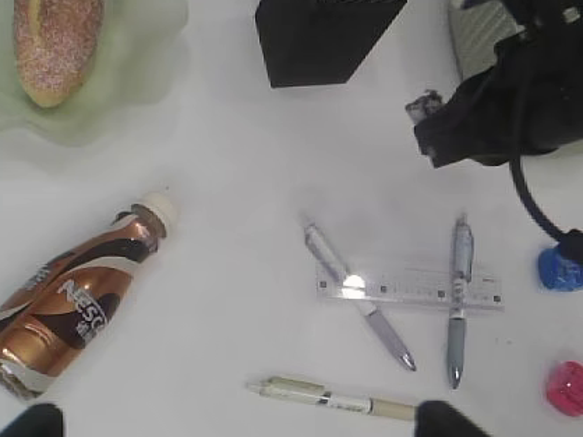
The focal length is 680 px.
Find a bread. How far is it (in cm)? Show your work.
Position in the image: (60, 0)
Endpoints: (14, 35), (98, 35)
Size in the image = 98 − 14 = 84 px
True size ≈ 5.7 cm
Depth = focal length × true size / size in the image = 680 × 5.7 / 84 = 46.1 cm
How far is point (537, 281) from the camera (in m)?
0.586
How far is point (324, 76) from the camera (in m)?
0.579
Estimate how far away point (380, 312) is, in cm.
53.4
